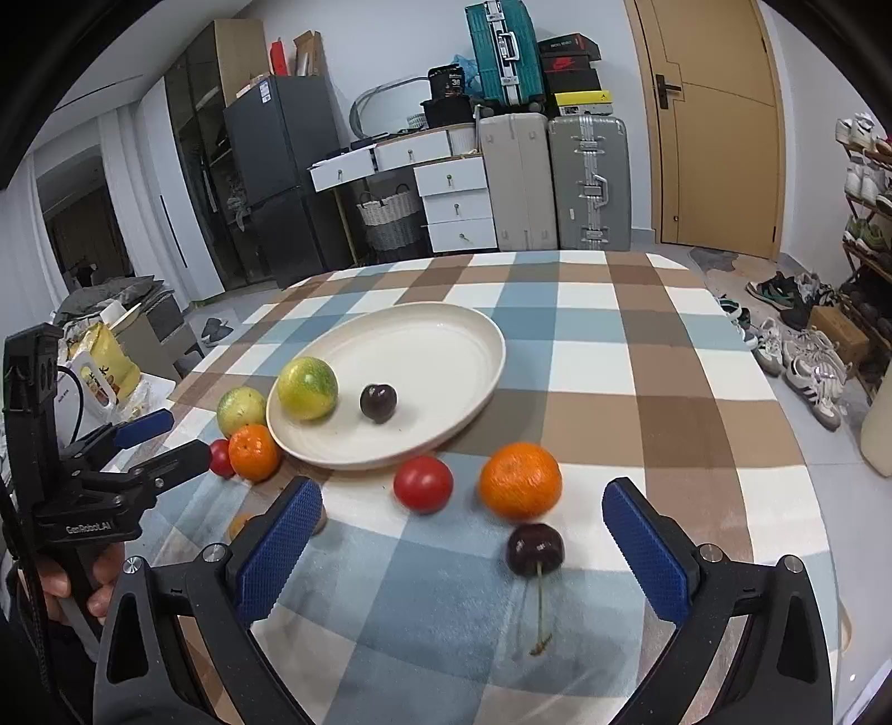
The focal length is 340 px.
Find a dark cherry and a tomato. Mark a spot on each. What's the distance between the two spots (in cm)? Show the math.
Dark cherry: at (378, 402), depth ≈ 23.2 cm
Tomato: at (422, 483), depth ≈ 16.9 cm
Difference across the image ≈ 5.4 cm
Depth difference = 23.2 - 16.9 = 6.3 cm
Distance = √(difference across the image² + depth difference²) = √(5.4² + 6.3²) = 8.3 cm
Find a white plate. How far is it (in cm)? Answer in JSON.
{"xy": [446, 341], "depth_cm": 30.6}
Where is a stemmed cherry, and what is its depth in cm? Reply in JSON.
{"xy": [536, 550], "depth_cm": 13.6}
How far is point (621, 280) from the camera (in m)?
0.36
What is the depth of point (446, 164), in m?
1.36
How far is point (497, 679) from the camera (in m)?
0.11
